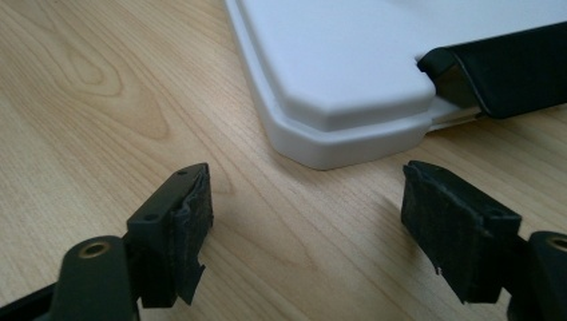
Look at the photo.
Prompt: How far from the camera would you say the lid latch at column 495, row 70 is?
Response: The camera is 92 mm from the lid latch at column 495, row 70.

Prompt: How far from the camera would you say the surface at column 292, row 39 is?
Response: The camera is 113 mm from the surface at column 292, row 39.

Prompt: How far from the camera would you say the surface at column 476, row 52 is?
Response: The camera is 94 mm from the surface at column 476, row 52.

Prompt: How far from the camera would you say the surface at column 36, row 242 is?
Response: The camera is 103 mm from the surface at column 36, row 242.

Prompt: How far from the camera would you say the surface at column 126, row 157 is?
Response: The camera is 121 mm from the surface at column 126, row 157.

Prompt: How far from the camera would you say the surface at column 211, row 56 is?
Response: The camera is 150 mm from the surface at column 211, row 56.

